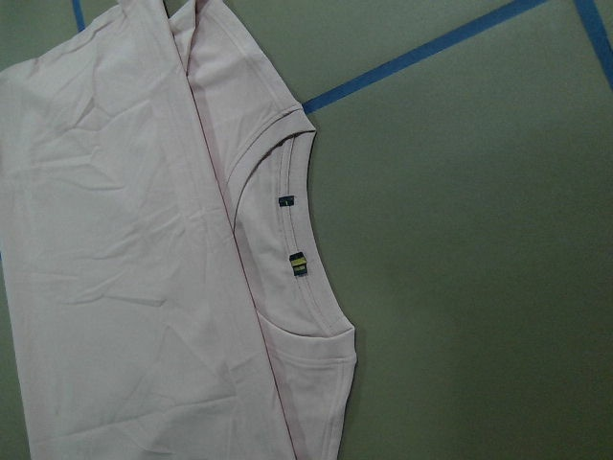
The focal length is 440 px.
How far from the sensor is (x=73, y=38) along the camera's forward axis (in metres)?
0.457

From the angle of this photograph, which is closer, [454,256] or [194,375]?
[454,256]

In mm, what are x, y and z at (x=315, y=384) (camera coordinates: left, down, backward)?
(-6, 117, -332)

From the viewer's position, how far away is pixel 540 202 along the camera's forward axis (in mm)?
281

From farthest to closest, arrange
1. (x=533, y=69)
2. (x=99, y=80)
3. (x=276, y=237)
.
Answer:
(x=99, y=80) → (x=276, y=237) → (x=533, y=69)

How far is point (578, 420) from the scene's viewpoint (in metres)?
0.266

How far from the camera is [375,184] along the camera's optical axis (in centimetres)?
32.3

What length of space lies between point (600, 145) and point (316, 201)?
18.8 centimetres

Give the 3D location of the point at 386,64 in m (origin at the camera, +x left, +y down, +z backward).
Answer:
(-0.058, -0.120, -0.325)

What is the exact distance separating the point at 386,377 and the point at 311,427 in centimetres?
7.1

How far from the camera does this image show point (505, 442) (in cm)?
28.1

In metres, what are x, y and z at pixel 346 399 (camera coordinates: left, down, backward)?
(-0.028, 0.123, -0.321)

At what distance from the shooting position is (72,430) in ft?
1.386

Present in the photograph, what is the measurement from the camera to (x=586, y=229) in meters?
0.270

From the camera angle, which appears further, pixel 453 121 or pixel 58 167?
pixel 58 167

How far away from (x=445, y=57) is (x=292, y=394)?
0.270m

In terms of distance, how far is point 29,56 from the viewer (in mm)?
483

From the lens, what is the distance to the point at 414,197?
312 mm

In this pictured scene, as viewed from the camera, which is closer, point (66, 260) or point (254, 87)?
point (254, 87)

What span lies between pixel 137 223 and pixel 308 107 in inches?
7.51

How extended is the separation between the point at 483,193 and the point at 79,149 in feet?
1.248

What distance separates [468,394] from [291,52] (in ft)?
0.936

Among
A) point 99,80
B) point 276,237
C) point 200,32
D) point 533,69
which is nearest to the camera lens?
point 533,69
